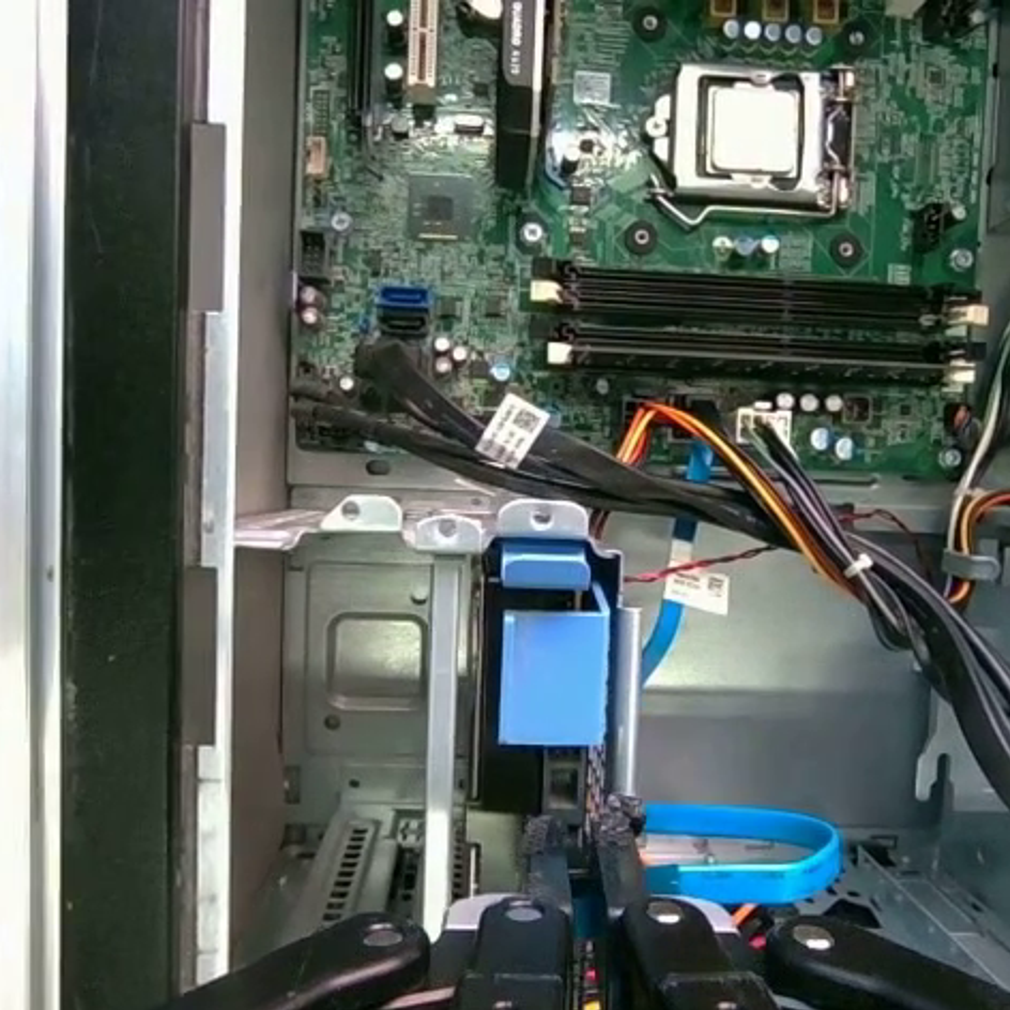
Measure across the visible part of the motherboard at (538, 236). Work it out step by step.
Real size ≈ 24.4 cm
Endpoints: (296, 234), (977, 240)
Apparent size = √((977 − 296)² + (240 − 234)²) = 681 px
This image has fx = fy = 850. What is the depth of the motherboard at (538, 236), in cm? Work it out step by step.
Depth = focal length × real size ÷ apparent size = 850 × 24.4 ÷ 681 = 30.5 cm
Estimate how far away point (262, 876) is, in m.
0.265
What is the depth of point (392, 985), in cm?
9.6
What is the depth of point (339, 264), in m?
0.292
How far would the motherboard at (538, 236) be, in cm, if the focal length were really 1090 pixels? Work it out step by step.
Depth = focal length × real size ÷ apparent size = 1090 × 24.4 ÷ 681 = 39.1 cm
